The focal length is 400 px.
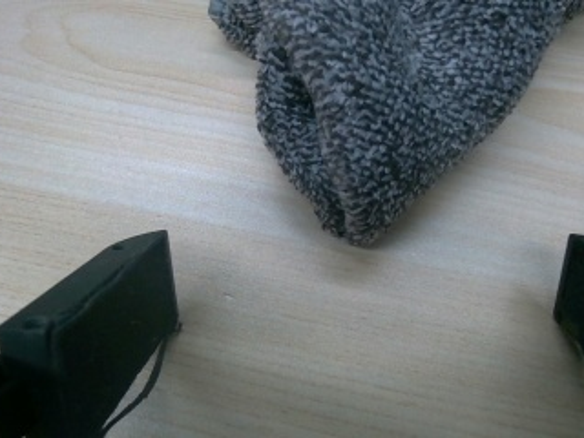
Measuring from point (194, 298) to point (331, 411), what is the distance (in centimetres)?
4.3

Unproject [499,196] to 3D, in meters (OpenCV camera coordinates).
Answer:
(0.059, -0.007, 0.108)

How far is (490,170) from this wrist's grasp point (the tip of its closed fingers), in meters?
0.044

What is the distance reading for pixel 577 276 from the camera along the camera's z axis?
0.074 meters

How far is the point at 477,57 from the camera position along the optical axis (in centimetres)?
8.5

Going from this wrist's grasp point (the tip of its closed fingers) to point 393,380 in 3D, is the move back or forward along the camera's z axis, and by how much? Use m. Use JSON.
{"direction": "back", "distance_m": 0.022}

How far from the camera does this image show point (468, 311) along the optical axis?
0.094 metres

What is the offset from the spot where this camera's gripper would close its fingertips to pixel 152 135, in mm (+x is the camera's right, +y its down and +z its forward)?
(-62, -32, 16)

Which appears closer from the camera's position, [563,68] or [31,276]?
[31,276]

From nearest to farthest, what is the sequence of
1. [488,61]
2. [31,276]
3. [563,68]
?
1. [488,61]
2. [31,276]
3. [563,68]

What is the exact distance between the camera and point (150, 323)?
0.070 meters

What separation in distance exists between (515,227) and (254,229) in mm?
71

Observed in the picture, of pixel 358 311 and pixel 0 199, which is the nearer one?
pixel 358 311

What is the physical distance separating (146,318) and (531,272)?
91 mm

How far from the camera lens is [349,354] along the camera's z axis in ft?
0.302

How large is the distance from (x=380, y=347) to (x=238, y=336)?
34 mm

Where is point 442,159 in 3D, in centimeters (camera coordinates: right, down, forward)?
(3.5, -1.4, 8.9)

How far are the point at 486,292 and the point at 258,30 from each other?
10.2cm

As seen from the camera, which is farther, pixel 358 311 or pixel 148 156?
pixel 148 156

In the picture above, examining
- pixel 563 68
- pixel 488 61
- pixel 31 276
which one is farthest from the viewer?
pixel 563 68

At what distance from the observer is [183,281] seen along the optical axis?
10.4 centimetres

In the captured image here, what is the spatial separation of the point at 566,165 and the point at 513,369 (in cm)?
6.4

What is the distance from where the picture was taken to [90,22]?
153 mm

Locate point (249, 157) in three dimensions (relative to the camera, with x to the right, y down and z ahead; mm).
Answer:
(-12, -18, 120)

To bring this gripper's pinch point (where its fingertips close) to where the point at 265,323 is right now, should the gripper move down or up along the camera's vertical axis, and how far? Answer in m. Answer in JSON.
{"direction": "down", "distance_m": 0.019}

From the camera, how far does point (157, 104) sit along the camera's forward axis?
0.434ft

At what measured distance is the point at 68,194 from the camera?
11.9 centimetres
